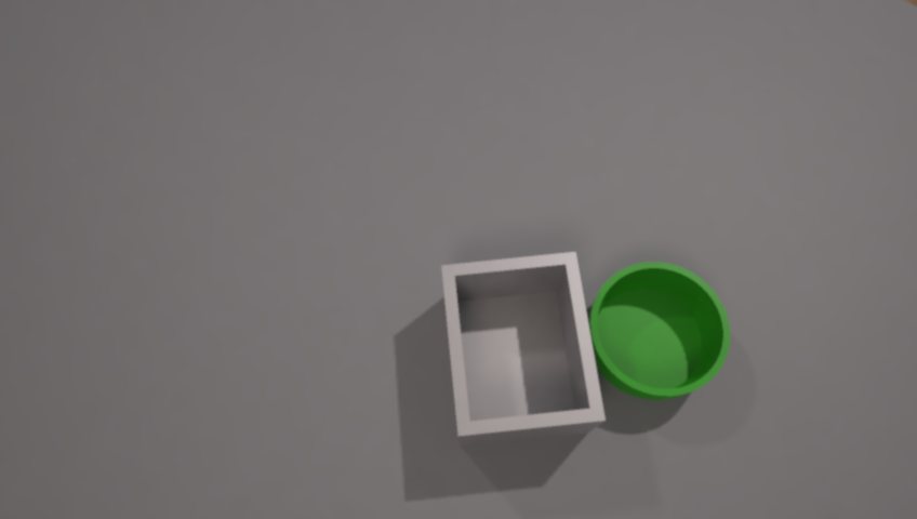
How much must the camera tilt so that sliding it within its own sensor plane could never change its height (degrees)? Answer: 21 degrees.
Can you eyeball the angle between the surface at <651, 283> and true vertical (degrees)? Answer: 10 degrees.
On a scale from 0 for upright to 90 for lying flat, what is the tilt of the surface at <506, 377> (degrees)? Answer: 90 degrees.
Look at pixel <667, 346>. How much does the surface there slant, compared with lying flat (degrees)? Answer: 0 degrees.
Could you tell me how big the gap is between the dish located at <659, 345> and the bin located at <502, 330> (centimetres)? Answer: 0.4 centimetres.
